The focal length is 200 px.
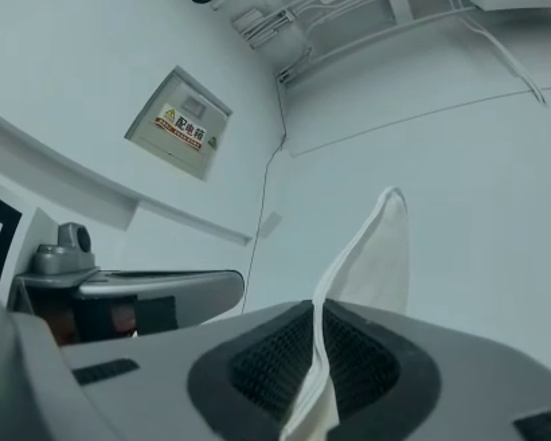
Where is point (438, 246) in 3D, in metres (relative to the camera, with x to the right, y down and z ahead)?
(0.612, 0.112, 0.615)

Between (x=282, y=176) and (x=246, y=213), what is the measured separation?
1.138ft

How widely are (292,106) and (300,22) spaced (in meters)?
0.681

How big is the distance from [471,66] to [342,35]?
1.061m

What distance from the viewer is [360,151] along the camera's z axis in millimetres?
995

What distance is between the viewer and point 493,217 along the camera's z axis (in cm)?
48.6

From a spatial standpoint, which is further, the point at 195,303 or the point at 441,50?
the point at 441,50

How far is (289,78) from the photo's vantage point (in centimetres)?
156.3

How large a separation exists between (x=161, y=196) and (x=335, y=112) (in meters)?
1.147

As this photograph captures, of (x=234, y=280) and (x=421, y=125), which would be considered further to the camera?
(x=421, y=125)

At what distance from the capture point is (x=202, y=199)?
3.315 ft

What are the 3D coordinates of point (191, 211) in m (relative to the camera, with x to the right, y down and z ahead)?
(-0.400, -0.038, 0.963)

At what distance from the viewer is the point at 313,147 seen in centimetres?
125.1

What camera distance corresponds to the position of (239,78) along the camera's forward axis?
1.255 meters

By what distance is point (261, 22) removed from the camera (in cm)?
114.9

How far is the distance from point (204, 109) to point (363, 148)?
936 millimetres

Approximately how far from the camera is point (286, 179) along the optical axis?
4.337ft

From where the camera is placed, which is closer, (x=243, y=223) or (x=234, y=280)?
(x=234, y=280)

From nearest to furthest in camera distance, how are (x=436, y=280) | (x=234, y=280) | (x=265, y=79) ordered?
(x=234, y=280) < (x=436, y=280) < (x=265, y=79)

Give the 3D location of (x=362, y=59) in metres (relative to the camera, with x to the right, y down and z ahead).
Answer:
(0.619, -1.251, 1.201)

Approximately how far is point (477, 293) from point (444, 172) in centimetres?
51.3

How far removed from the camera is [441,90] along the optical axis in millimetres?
739

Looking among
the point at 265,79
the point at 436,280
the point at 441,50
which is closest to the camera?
the point at 436,280
